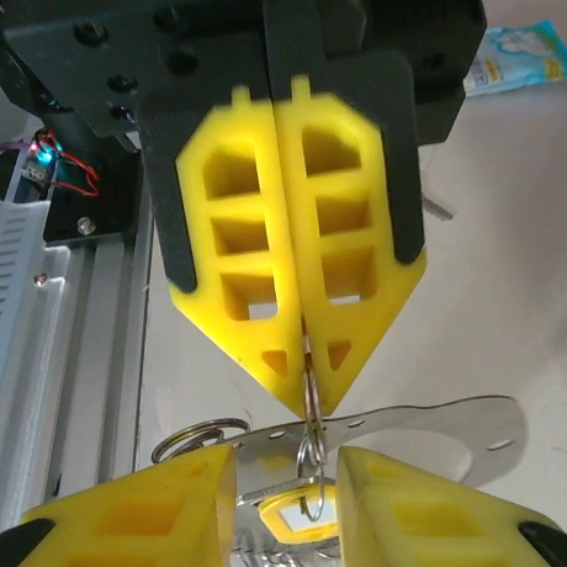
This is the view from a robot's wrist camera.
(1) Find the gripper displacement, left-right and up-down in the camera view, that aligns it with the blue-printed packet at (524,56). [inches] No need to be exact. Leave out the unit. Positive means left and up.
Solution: -8, 3
